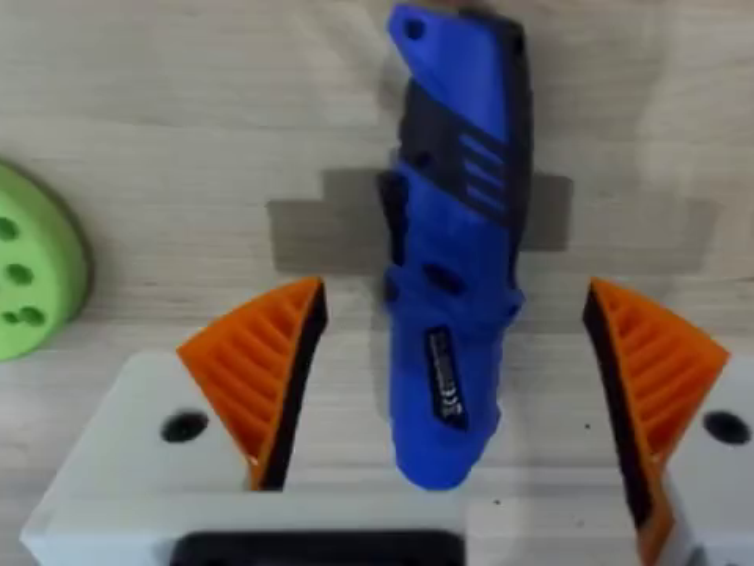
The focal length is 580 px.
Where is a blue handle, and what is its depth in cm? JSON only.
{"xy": [453, 187], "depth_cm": 19.5}
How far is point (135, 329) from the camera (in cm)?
26.1
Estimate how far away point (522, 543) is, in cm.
33.5
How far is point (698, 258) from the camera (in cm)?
25.7
